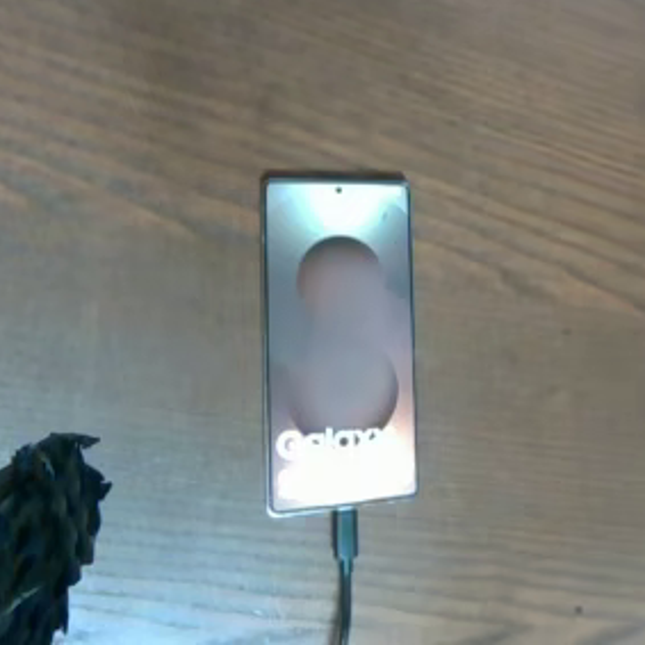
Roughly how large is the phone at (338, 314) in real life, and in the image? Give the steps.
Actual size ≈ 16.4 cm
Opposite edges: (337, 175), (341, 503)
Size in the image = √((341 − 337)² + (503 − 175)²) = 328 px
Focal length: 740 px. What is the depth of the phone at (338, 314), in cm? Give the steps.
Distance = focal length × actual size / size in the image = 740 × 16.4 / 328 = 37.0 cm
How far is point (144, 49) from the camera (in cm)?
35.7
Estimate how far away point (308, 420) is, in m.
0.369
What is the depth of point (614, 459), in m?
0.436
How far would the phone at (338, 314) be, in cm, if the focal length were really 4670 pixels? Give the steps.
Distance = focal length × actual size / size in the image = 4670 × 16.4 / 328 = 233.5 cm
